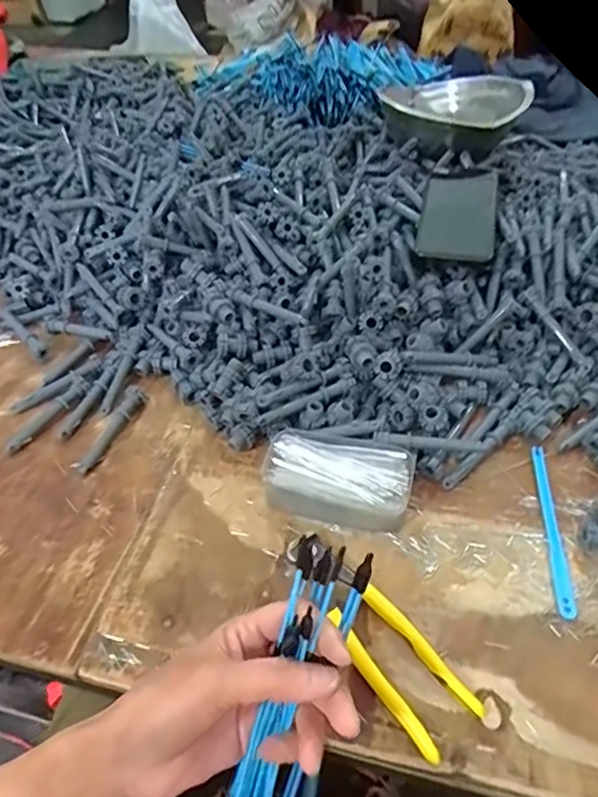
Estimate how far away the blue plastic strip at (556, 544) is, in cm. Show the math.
Edge pixels: (534, 445), (569, 621)
Actual span ~ 13.9 cm
Span in pixels = sqrt((569 - 534)**2 + (621 - 445)**2) = 179 px
Focal length ~ 550 px
Distance from the camera = focal length * actual span / span in pixels = 550 * 13.9 / 179 = 42.7 cm
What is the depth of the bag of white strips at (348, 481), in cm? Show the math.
Edge pixels: (262, 470), (410, 494)
Actual span ~ 12.2 cm
Span in pixels = sqrt((410 - 262)**2 + (494 - 470)**2) = 150 px
Distance from the camera = focal length * actual span / span in pixels = 550 * 12.2 / 150 = 44.7 cm
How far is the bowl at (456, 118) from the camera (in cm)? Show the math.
Edge pixels: (382, 111), (535, 92)
Actual span ~ 19.9 cm
Span in pixels = sqrt((535 - 382)**2 + (111 - 92)**2) = 154 px
Distance from the camera = focal length * actual span / span in pixels = 550 * 19.9 / 154 = 71.1 cm
